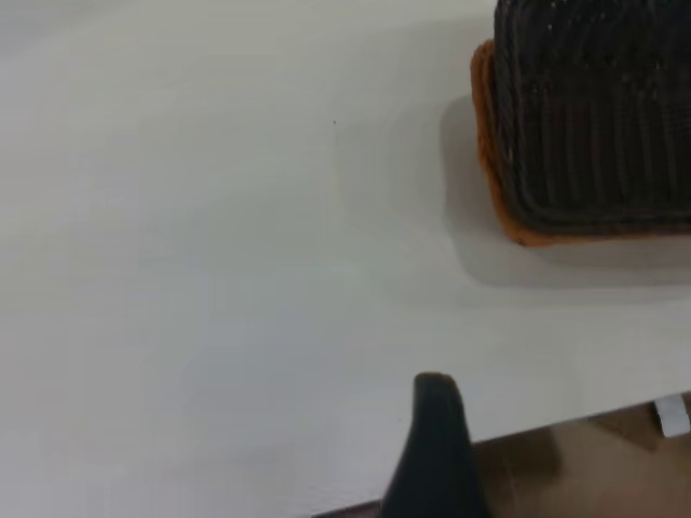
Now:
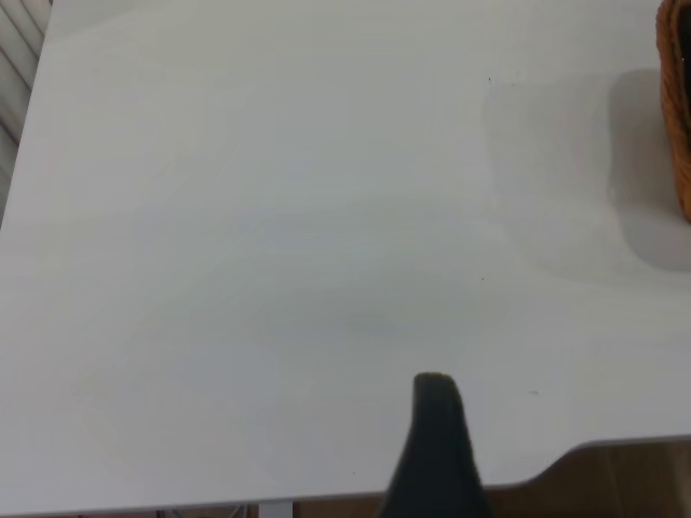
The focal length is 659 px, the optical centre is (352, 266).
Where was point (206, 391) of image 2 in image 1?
[100, 458]
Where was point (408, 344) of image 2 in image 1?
[284, 385]
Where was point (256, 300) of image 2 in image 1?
[136, 363]
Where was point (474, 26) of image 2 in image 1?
[313, 60]
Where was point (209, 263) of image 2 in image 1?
[84, 331]
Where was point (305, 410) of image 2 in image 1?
[196, 462]
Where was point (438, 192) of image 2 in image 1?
[297, 234]
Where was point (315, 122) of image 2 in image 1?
[171, 172]
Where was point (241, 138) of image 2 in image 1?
[97, 196]
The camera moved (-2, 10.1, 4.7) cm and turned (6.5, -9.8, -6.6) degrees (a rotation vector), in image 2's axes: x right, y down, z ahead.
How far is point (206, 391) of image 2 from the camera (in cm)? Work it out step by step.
In image 1: (100, 458)
Lens distortion: small
Corrected for the turn = (100, 458) rotated by (-6.5, 9.8, 6.6) degrees = (192, 506)
Shift in y = 506 - 391 = 115 px
Pixels from centre = 506 - 266 = 240 px
Depth = (focal length * move down - pixels from centre * move ahead) / shift = (659 * 10.1 - 240 * 4.7) / 115 = (6655.9 - 1128) / 115 = 5527.9 / 115 = 48.1 cm
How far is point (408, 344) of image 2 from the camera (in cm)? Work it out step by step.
In image 1: (284, 385)
Lens distortion: small
Corrected for the turn = (284, 385) rotated by (-6.5, 9.8, 6.6) degrees = (379, 461)
Shift in y = 461 - 344 = 117 px
Pixels from centre = 461 - 266 = 195 px
Depth = (focal length * move down - pixels from centre * move ahead) / shift = (659 * 10.1 - 195 * 4.7) / 117 = (6655.9 - 916.5) / 117 = 5739.4 / 117 = 49.1 cm
